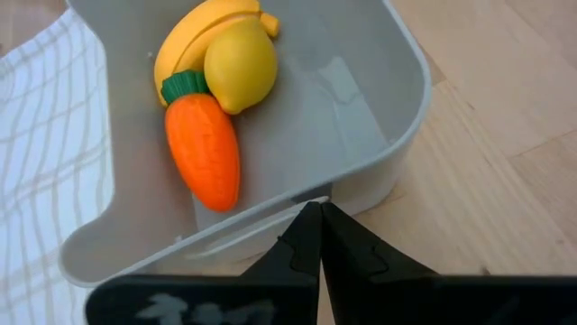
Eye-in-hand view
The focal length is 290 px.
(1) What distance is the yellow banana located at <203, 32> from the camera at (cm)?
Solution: 17.6 cm
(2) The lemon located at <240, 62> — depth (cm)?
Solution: 15.8 cm
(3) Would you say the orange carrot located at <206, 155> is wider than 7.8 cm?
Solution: nope
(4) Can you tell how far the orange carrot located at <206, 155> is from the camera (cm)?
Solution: 15.0 cm
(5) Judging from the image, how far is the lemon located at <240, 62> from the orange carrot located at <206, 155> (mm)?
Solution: 54 mm
